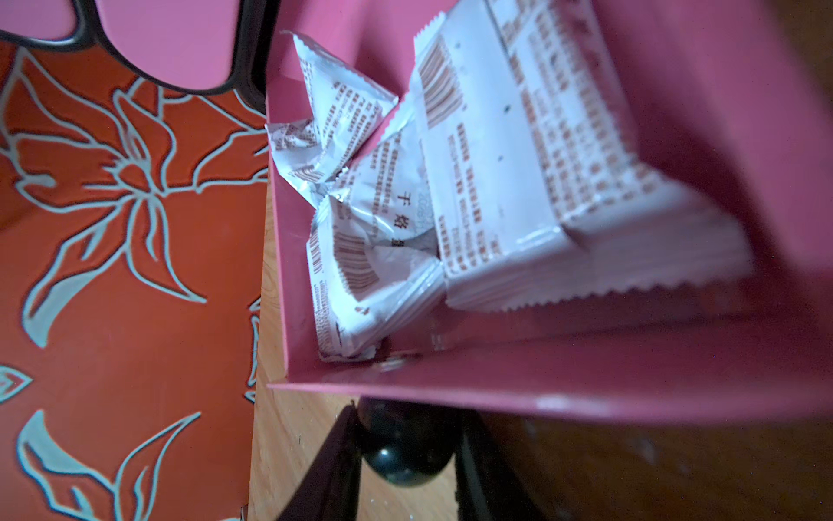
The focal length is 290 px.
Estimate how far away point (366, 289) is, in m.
0.092
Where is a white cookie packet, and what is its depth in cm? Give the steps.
Pixel: (313, 145)
Edges: (274, 161), (348, 65)
Size in the image = sqrt((348 - 274)^2 + (161 - 65)^2) = 121 px
Physical size: about 5.7 cm
Distance from the camera = focal length * physical size / size in the image = 290 * 5.7 / 121 = 13.7 cm
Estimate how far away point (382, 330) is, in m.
0.095
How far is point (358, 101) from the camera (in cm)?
12.2
